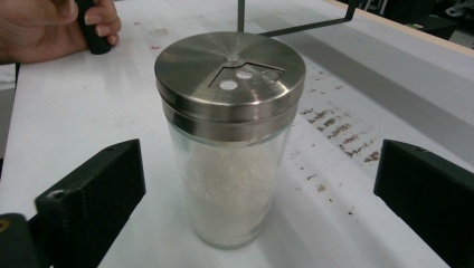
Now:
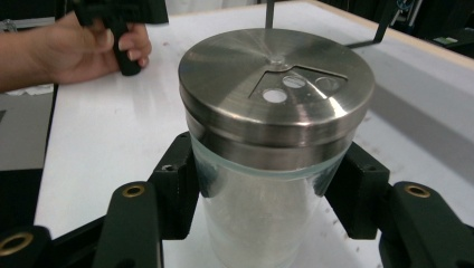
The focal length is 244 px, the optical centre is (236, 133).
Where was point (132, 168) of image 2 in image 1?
[104, 139]
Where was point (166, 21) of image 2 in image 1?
out of view
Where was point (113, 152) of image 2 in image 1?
[83, 126]
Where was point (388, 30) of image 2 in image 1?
[358, 10]
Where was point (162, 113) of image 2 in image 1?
[135, 88]
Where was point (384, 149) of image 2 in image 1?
[354, 112]
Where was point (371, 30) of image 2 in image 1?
[342, 10]
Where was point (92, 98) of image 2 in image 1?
[58, 76]
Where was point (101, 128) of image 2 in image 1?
[69, 104]
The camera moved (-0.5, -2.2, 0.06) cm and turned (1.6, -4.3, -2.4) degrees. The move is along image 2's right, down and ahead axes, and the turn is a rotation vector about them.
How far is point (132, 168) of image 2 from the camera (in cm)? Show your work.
Match in image 1: (104, 139)
Lens distortion: small
Corrected for the turn = (104, 139) rotated by (-1.6, 4.3, 2.4) degrees = (126, 141)
Shift in y = 141 - 168 = -27 px
Pixels from centre = 141 - 133 = 8 px
Depth = (focal length * move down - pixels from centre * move ahead) / shift = (244 * (-2.2) - 8 * 0.06) / (-27) = (-536.8 - 0.48) / (-27) = -537.28 / (-27) = 19.9 cm
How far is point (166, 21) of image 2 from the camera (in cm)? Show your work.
Match in image 1: out of view, so can't triangulate
Depth ~ 20.6 cm
